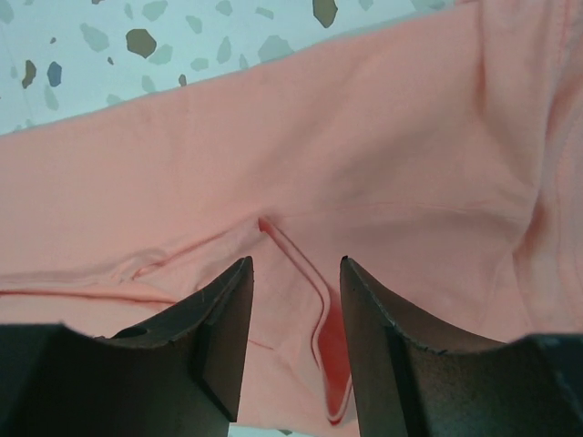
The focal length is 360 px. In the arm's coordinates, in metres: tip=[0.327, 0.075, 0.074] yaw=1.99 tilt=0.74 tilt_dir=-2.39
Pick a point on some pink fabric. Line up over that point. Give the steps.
Pink fabric: at (414, 149)
Where the gripper would land: (327, 235)
Error right in the image ~ 0.046 m
Error up in the image ~ 0.049 m
Image right, in the arm's axes = (cos(yaw), sin(yaw)) = (cos(1.99), sin(1.99)) = (-0.407, 0.913)
Image up, in the arm's axes = (-sin(yaw), cos(yaw)) = (-0.913, -0.407)
Move = error right * image right + error up * image up = 0.046 * (-0.407, 0.913) + 0.049 * (-0.913, -0.407) = (-0.063, 0.022) m
New position = tip + move = (0.327, 0.075) + (-0.063, 0.022) = (0.264, 0.097) m
Length of the move = sqrt((-0.063)**2 + 0.022**2) = 0.067 m
Lined up before the move (within 0.02 m)? 0.067 >= 0.02, so no
